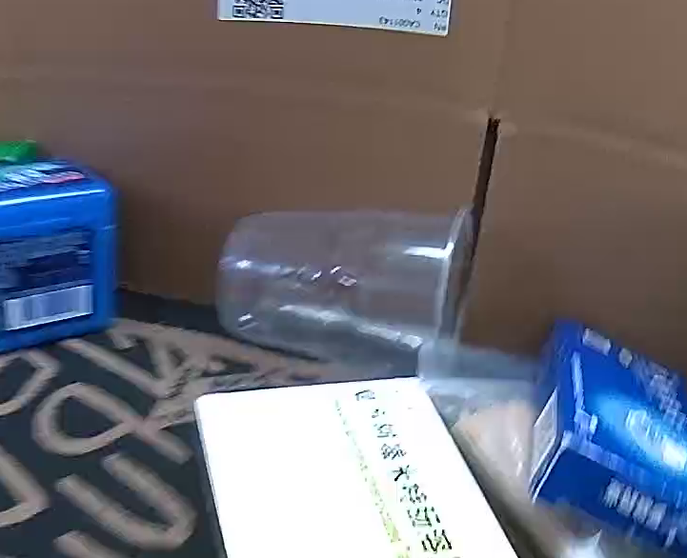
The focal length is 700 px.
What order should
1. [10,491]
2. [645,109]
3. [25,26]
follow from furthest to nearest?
1. [25,26]
2. [645,109]
3. [10,491]

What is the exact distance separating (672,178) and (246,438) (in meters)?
0.171

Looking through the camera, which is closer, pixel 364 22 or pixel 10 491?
pixel 10 491

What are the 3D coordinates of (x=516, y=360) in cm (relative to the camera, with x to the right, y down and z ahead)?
(6.4, 2.9, 25.3)

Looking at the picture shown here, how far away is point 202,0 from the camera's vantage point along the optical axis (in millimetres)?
239

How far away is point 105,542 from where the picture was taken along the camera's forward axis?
0.560 feet

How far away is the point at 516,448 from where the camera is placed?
0.194 m

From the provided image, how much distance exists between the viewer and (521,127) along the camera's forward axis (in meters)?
0.235

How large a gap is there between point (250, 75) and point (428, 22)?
6.6 centimetres

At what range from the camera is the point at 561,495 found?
6.32 inches

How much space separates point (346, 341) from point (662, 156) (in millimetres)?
129

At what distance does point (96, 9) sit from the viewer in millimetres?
248

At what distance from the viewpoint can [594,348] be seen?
9.20 inches

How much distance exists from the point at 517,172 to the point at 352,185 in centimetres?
6.0

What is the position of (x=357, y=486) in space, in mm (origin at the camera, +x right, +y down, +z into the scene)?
(3, 43, 143)

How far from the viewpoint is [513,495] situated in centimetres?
18.2

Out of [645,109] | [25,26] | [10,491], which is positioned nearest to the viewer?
[10,491]

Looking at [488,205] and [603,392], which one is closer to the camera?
[603,392]

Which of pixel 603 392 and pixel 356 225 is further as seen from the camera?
pixel 356 225

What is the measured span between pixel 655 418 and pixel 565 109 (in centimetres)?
10.7

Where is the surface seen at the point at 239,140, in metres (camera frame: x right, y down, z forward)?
(-0.039, -0.053, 0.260)

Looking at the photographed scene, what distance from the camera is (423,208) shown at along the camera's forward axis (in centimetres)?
25.6

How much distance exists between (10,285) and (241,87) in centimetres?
10.8
